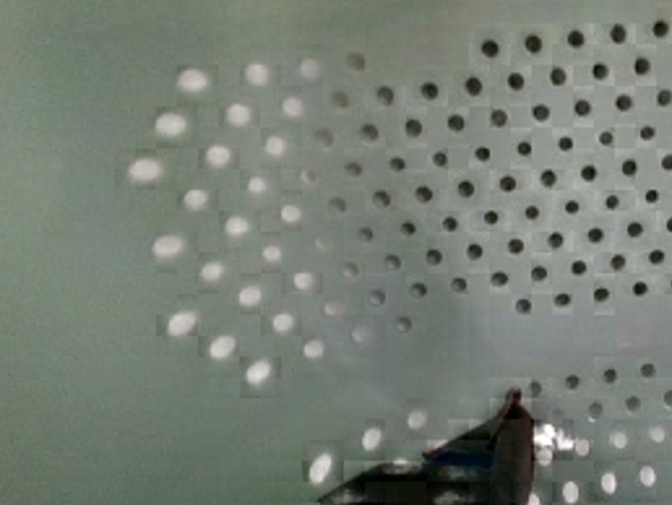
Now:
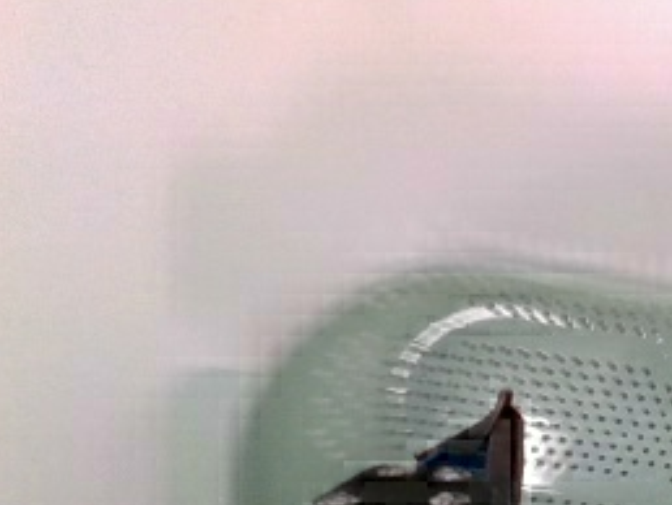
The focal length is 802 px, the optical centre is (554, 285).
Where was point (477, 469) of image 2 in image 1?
on the gripper
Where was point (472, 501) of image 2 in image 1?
on the gripper
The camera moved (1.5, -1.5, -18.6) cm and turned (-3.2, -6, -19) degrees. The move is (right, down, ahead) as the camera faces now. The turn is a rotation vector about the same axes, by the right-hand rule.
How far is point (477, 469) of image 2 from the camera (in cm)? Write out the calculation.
Match in image 1: it moves with the camera, so can't triangulate
Depth by eye ≈ 12.7 cm
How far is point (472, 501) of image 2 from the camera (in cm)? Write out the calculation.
Match in image 1: it moves with the camera, so can't triangulate
Depth by eye ≈ 11.4 cm
